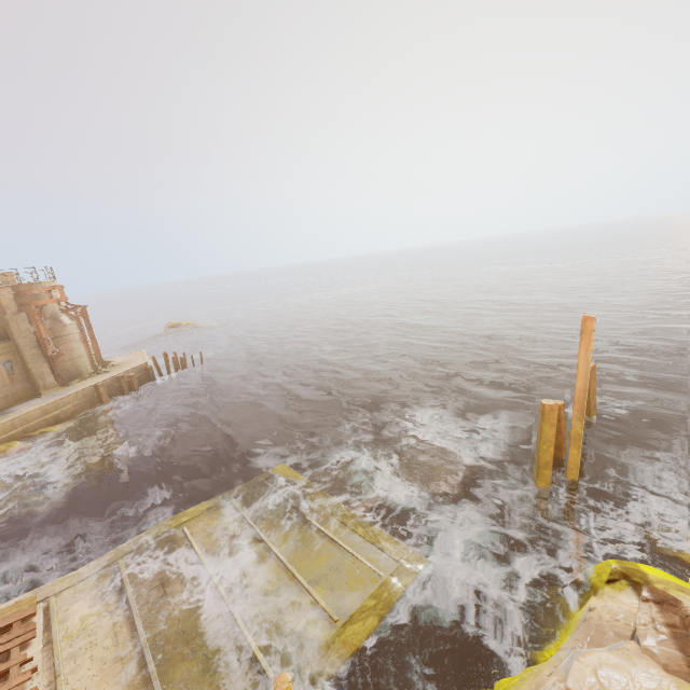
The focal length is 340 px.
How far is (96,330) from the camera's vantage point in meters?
73.7

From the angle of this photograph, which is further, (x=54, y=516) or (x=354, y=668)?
(x=54, y=516)

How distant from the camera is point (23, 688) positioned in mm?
6820

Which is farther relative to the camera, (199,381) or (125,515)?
(199,381)

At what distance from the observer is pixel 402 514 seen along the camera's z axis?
35.7 feet

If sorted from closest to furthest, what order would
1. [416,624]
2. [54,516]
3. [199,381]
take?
1. [416,624]
2. [54,516]
3. [199,381]

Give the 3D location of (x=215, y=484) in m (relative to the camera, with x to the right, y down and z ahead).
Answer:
(-5.45, 5.86, 14.47)

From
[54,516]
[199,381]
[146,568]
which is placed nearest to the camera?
[146,568]

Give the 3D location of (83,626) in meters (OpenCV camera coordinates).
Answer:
(-6.06, 6.53, 7.99)

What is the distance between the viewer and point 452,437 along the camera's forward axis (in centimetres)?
1555

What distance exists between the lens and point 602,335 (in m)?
26.3

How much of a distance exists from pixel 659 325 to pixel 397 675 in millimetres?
31807

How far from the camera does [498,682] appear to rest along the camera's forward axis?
612 cm

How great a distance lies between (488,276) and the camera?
7319cm

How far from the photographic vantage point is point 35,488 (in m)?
15.0

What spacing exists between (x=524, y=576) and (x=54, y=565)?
14.1 m

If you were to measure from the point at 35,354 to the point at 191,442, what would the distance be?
1296cm

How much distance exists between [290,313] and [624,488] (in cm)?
5311

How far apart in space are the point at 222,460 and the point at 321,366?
13.3 metres

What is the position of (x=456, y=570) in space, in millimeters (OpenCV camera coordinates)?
(2992, 6056, 9250)

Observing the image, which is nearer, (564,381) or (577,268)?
(564,381)

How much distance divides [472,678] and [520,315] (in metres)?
34.5

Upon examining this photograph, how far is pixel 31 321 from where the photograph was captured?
22.5m
